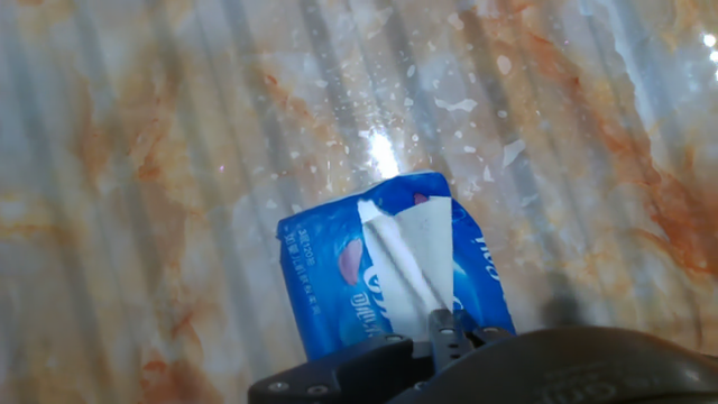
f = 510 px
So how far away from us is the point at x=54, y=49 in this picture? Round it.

about 31 centimeters

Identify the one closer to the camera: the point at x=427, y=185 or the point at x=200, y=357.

the point at x=427, y=185

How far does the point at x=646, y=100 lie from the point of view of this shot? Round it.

about 30 centimeters

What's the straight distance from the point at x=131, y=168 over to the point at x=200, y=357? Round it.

about 12 centimeters

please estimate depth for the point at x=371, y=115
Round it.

about 31 centimeters

